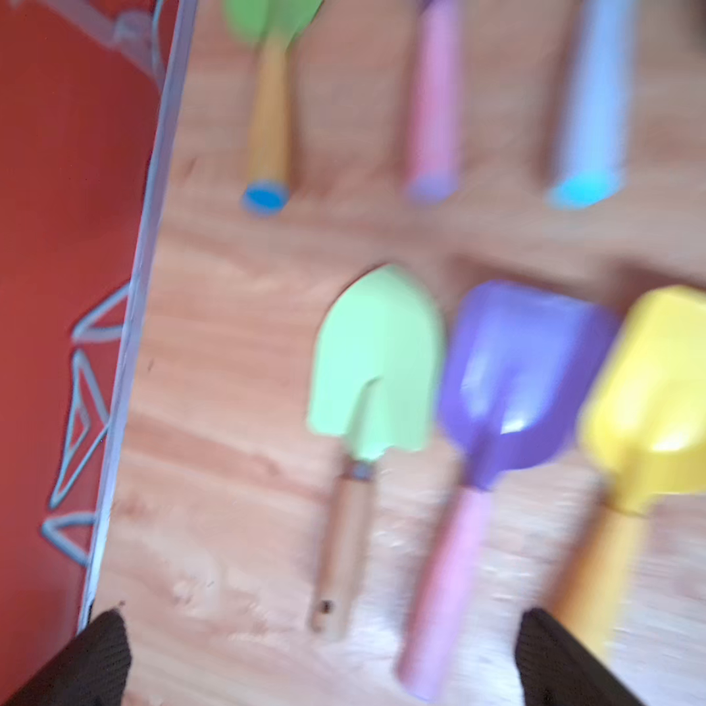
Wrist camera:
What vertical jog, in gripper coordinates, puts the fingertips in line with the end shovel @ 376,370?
down: 2.5 cm

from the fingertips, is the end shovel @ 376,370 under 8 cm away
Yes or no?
no

